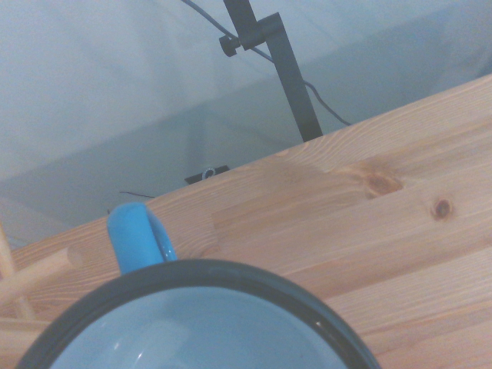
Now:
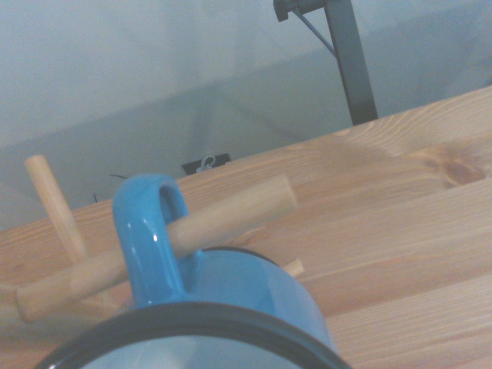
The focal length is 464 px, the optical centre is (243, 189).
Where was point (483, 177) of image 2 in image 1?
[401, 187]
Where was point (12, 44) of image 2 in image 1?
[13, 87]
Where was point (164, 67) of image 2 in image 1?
[152, 94]
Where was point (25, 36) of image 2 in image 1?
[23, 79]
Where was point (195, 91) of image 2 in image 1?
[184, 112]
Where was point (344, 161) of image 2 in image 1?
[283, 178]
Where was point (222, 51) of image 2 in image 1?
[202, 76]
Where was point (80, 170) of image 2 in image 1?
[91, 189]
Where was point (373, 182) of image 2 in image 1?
[307, 196]
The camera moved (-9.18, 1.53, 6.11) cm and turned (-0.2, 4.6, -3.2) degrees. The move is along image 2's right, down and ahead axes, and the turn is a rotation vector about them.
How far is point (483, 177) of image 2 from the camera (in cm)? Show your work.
Same point in image 1: (401, 187)
Lens distortion: small
Without the rotation = (401, 187) rotated by (0.2, -4.6, 3.2) degrees = (360, 193)
Disparity in x = 360 - 483 = -123 px
Pixels from centre = 360 - 243 = 117 px
Depth = (focal length × move right - pixels from centre × move ahead) / disparity = (464 × (-9.18) - 117 × 6.11) / (-123) = (-4259.52 - 714.87) / (-123) = -4974.39 / (-123) = 40.4 cm
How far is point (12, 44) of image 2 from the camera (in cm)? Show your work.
Same point in image 1: (13, 87)
Lens distortion: small
Without the rotation = (13, 87) rotated by (0.2, -4.6, 3.2) degrees = (-29, 66)
Disparity in x = -29 - 12 = -41 px
Pixels from centre = -29 - 243 = -272 px
Depth = (focal length × move right - pixels from centre × move ahead) / disparity = (464 × (-9.18) - (-272) × 6.11) / (-41) = (-4259.52 - (-1661.92)) / (-41) = -2597.6 / (-41) = 63.4 cm
